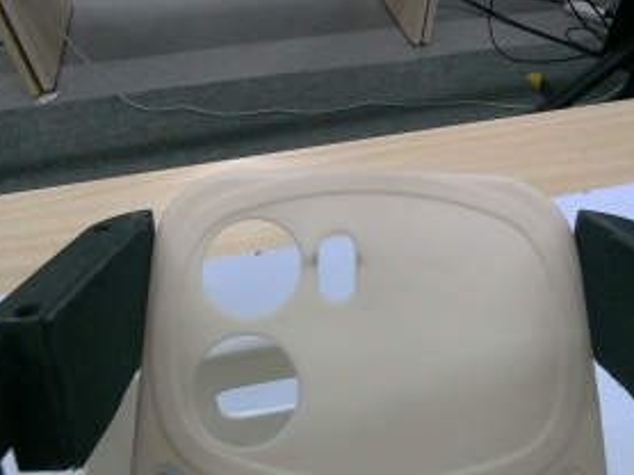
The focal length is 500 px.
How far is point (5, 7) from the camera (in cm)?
134.3
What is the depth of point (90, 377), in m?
0.070
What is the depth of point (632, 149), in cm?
36.4
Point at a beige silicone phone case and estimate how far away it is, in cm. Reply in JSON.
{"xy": [434, 366], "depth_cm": 8.7}
